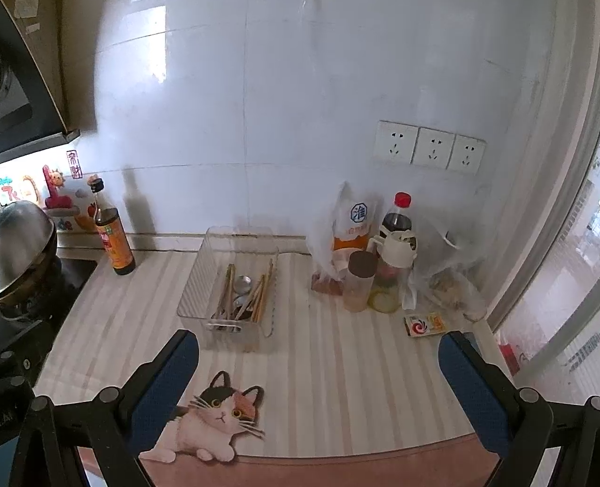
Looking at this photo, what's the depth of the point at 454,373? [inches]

about 3.4 inches

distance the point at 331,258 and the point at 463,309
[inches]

about 12.0 inches

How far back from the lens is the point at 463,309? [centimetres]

about 53.0 centimetres

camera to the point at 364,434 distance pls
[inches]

about 14.8 inches

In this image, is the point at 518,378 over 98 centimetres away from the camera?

no

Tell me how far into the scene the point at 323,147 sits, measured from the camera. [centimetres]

about 56.9 centimetres

